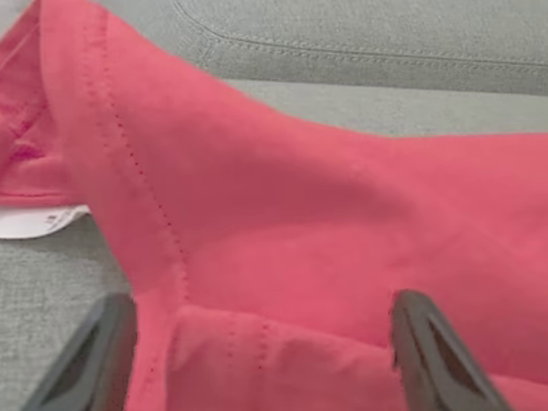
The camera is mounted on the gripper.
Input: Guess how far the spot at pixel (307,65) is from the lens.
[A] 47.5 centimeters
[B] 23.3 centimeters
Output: A
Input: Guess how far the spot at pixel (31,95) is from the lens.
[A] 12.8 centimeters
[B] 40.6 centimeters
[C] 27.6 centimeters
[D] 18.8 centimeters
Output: D
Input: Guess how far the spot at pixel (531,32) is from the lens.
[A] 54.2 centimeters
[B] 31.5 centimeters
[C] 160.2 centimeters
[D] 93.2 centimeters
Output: A
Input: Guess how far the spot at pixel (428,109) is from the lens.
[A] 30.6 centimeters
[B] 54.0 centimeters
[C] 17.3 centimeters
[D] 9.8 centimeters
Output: A
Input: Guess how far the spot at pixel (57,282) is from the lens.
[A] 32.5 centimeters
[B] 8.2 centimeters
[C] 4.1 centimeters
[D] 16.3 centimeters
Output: D
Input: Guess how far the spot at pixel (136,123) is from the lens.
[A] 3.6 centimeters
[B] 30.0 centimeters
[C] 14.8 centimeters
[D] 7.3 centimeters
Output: C
